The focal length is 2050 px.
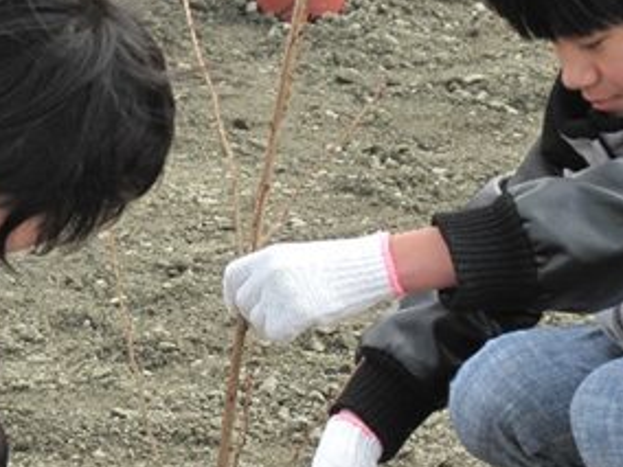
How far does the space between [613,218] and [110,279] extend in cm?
174

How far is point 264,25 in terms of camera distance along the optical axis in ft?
17.6

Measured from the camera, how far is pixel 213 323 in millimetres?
3875

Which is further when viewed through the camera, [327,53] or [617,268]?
[327,53]

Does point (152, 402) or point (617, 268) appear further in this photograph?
point (152, 402)

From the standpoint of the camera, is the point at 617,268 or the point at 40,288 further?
the point at 40,288

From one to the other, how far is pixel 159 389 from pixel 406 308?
0.83 meters

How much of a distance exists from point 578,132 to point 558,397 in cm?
37

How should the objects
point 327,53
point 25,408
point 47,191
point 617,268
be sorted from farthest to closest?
1. point 327,53
2. point 25,408
3. point 617,268
4. point 47,191

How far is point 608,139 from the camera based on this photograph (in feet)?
9.06

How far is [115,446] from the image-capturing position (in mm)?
3467

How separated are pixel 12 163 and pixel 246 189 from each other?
2366mm

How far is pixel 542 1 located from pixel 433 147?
209cm

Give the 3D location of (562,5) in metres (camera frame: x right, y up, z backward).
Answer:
(0.31, 0.28, -2.56)

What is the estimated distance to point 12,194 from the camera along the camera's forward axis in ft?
6.93

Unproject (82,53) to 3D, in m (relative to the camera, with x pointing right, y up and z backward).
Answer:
(-0.24, 0.18, -2.11)

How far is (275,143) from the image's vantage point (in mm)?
2309

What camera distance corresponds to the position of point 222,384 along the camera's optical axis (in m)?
3.65

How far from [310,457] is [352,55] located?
74.5 inches

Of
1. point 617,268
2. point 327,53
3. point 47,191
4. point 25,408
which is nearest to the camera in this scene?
point 47,191

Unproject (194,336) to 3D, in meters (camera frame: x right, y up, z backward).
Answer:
(-0.22, -0.19, -3.83)

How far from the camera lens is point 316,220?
4.33m

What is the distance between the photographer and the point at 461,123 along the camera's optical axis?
4782mm
